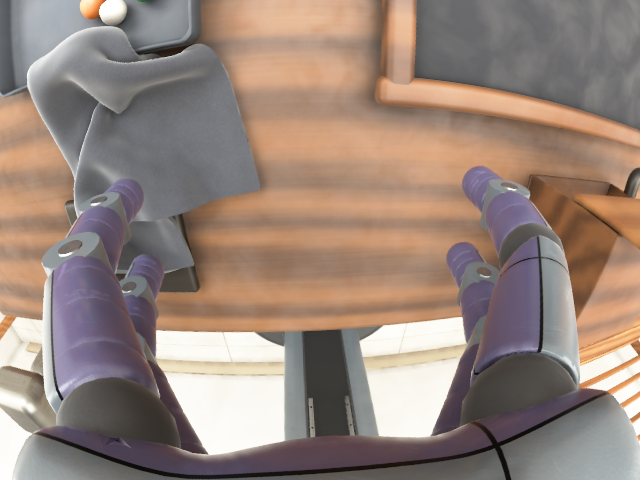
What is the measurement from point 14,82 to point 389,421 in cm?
159.8

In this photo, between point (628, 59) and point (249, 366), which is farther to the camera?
point (249, 366)

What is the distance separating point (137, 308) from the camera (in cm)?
11.8

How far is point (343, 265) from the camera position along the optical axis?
0.999 ft

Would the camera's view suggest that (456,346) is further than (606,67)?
Yes

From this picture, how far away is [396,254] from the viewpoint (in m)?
0.303

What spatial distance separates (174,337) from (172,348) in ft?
0.326

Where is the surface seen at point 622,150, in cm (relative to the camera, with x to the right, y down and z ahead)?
(37.1, -11.0, 25.2)

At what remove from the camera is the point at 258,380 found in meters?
1.485

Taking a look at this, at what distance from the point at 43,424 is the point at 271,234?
0.761 ft

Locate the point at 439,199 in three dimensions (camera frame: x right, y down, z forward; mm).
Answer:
(109, -37, 275)

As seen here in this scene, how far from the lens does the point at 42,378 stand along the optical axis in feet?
0.378

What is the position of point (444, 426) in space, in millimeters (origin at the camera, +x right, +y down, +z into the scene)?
(37, 56, 79)

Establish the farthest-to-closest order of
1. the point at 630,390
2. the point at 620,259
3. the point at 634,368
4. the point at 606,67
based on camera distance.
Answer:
the point at 634,368, the point at 630,390, the point at 606,67, the point at 620,259

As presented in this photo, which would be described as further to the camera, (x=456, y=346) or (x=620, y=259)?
(x=456, y=346)

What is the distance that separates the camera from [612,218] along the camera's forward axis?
0.169 meters

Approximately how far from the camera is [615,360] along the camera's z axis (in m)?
1.341

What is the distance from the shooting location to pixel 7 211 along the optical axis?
23.9 centimetres

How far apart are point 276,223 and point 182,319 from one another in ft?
0.545

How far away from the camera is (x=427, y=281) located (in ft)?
1.063

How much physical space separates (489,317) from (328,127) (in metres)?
0.205

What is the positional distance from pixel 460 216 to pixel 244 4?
0.860 feet

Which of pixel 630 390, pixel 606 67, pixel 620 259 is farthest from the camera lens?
pixel 630 390
